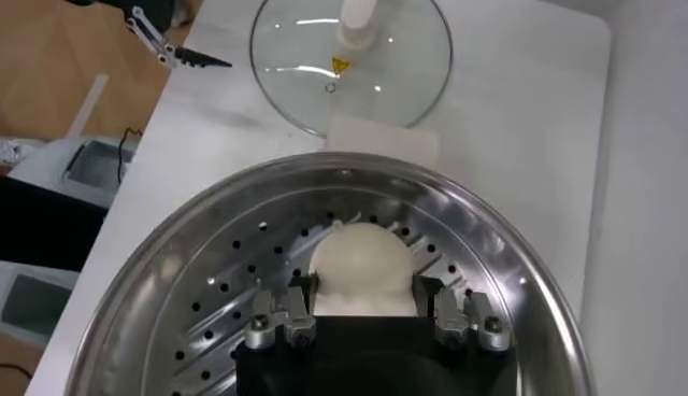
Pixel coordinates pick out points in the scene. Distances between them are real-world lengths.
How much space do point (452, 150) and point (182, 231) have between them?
360 millimetres

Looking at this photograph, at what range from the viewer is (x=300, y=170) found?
257 mm

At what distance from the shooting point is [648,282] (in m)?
0.364

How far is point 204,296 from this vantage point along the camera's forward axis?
0.263m

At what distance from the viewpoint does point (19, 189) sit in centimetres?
70.7

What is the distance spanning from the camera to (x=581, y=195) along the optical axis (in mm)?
471

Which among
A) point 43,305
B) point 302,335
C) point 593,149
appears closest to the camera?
point 302,335

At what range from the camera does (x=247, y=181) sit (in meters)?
0.249

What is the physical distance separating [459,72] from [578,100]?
0.179 meters

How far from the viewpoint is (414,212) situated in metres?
0.274

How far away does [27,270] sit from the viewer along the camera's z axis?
2.869 ft

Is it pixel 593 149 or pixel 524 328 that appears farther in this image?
pixel 593 149

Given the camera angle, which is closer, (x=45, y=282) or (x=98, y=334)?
(x=98, y=334)

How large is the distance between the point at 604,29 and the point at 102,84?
150.9cm

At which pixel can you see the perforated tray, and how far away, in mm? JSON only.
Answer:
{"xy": [215, 269], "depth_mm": 265}

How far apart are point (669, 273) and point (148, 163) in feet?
1.960

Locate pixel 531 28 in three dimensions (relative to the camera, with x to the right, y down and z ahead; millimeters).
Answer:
(279, -259, 530)

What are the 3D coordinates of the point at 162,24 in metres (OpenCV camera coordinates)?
(-0.210, -0.198, 0.395)
